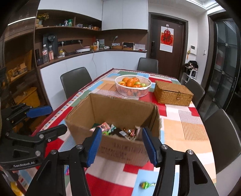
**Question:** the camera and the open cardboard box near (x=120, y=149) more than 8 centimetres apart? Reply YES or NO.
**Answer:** YES.

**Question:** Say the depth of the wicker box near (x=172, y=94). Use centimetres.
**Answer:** 48.9 centimetres.

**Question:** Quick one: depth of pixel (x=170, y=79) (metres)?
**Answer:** 0.968 metres.

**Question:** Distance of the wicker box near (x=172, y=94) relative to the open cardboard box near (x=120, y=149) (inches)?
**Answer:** 18.0 inches.

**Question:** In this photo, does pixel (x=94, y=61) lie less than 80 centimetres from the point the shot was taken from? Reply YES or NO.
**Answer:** NO.

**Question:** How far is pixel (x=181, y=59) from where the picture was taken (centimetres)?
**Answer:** 176.1 centimetres.

